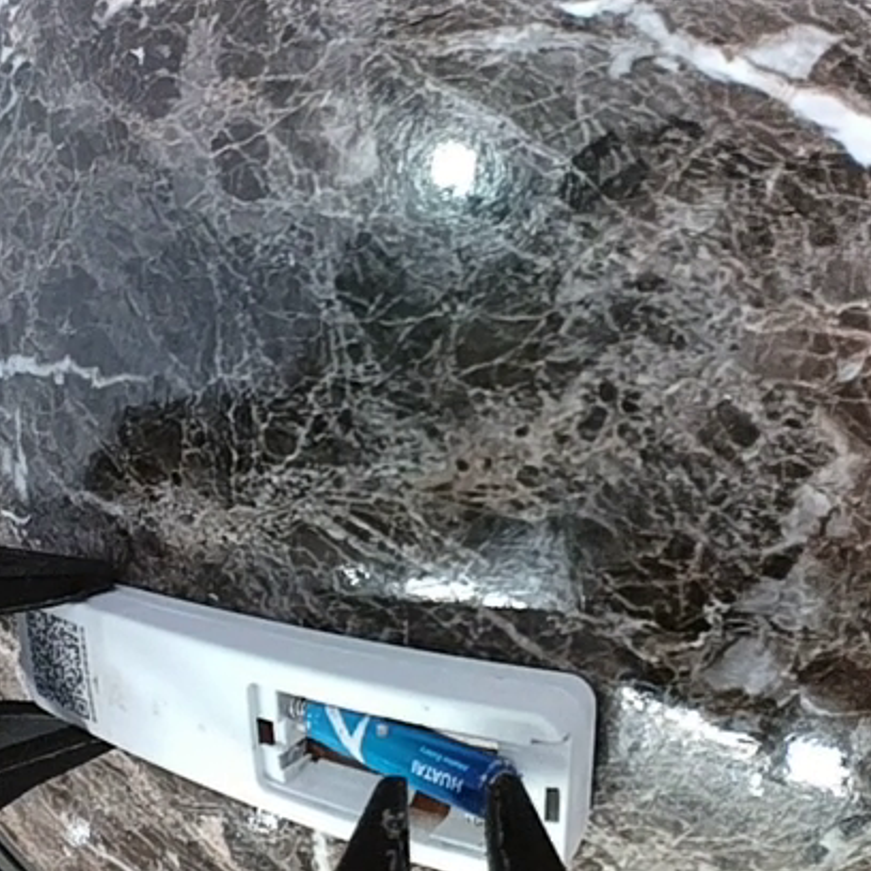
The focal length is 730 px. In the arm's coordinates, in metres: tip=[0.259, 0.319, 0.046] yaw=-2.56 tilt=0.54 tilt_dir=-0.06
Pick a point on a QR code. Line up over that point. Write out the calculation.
QR code: pixel (60, 660)
Going straight down, the gripper lands at: (487, 756)
Error right in the picture ≈ -0.112 m
Error up in the picture ≈ -0.012 m, after correcting for the viewing angle (in raw pixels, the point is above the landing spot)
Picture right, in the arm's axes = (cos(yaw), sin(yaw)) = (cos(-2.56), sin(-2.56)) = (-0.836, -0.549)
Picture up, in the arm's axes = (-sin(yaw), cos(yaw)) = (0.549, -0.836)
Move = error right × picture right + error up × picture up = -0.112 × (-0.836, -0.549) + (-0.012) × (0.549, -0.836) = (0.087, 0.072) m
New position = tip + move = (0.259, 0.319) + (0.087, 0.072) = (0.346, 0.391) m
Length of the move = √(0.087² + 0.072²) = 0.113 m
Lined up before the move (within 0.02 m)? 0.113 ≥ 0.02, so no
